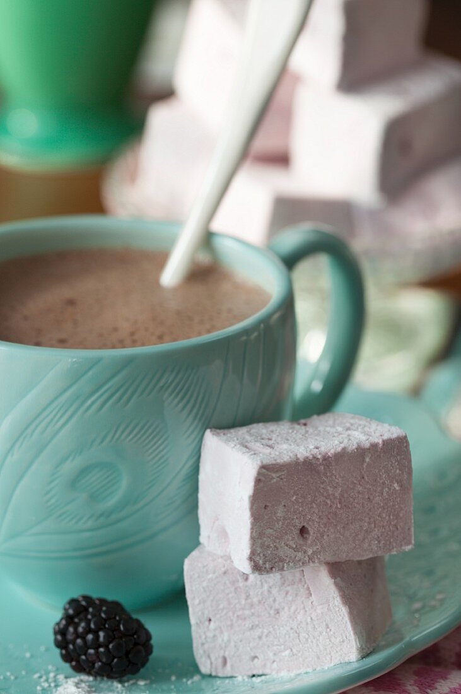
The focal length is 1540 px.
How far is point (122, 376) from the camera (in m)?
0.382
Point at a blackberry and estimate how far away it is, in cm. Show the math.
Position in the image: (102, 638)
Edges: (58, 620), (148, 658)
Apparent size = √((148 − 58)² + (658 − 620)²) = 98 px
True size ≈ 2.4 cm
Distance from the camera = focal length × true size / apparent size = 1540 × 2.4 / 98 = 37.7 cm
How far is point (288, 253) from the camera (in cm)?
44.2
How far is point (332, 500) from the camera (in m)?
0.378
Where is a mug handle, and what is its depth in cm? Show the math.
Position in the image: (340, 320)
Edges: (324, 229), (328, 408)
Apparent size = √((328 − 324)² + (408 − 229)²) = 179 px
True size ≈ 5.5 cm
Distance from the camera = focal length × true size / apparent size = 1540 × 5.5 / 179 = 47.3 cm
